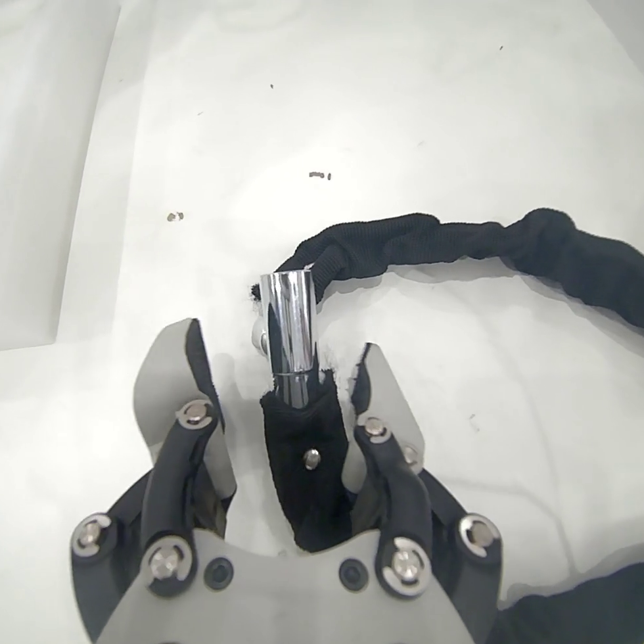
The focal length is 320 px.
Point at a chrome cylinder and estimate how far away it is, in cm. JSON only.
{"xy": [287, 321], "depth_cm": 11.2}
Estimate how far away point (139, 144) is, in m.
0.19
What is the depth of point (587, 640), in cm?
8.5
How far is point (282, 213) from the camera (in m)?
0.16
